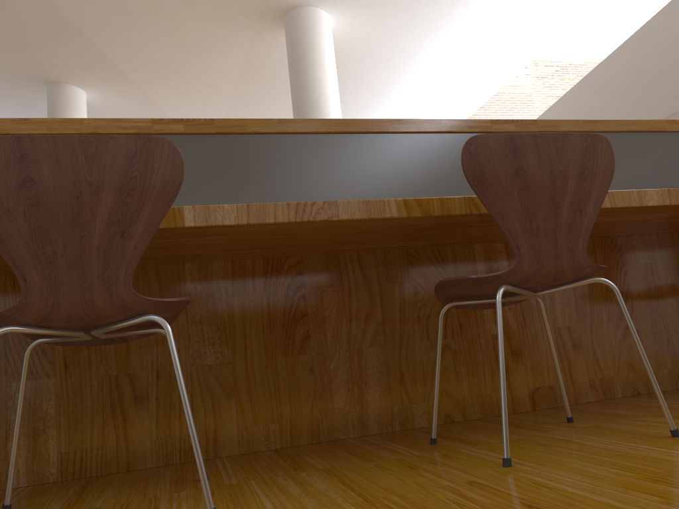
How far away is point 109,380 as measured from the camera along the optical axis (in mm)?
1607

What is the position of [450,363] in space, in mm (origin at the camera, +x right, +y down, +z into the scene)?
(353, 346, 1868)

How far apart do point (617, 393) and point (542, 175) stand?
108 centimetres

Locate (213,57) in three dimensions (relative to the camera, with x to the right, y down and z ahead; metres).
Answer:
(-1.30, -2.04, 6.07)

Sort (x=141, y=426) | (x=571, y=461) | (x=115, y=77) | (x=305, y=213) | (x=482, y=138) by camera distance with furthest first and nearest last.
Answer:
1. (x=115, y=77)
2. (x=141, y=426)
3. (x=305, y=213)
4. (x=482, y=138)
5. (x=571, y=461)

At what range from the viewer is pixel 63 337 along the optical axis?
1.24 metres

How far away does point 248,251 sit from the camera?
1.65 metres

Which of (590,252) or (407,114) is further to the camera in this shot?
(407,114)

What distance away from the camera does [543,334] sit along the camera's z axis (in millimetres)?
1972

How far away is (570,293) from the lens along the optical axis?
203 centimetres

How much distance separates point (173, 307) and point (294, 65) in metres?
4.38

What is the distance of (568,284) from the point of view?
53.3 inches

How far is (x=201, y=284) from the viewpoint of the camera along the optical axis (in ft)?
5.63

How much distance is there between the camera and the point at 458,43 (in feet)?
18.8

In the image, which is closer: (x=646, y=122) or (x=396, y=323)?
(x=396, y=323)

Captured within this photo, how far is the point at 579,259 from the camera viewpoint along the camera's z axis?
4.33 feet

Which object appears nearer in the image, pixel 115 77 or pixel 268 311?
pixel 268 311

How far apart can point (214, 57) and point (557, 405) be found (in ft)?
17.2

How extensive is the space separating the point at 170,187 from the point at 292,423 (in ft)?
2.91

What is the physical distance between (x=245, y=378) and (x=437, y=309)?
65 centimetres

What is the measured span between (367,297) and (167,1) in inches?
171

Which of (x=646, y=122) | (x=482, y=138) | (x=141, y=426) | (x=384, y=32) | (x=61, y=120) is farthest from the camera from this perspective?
(x=384, y=32)

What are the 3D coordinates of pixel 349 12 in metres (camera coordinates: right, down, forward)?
(0.09, -2.16, 5.26)
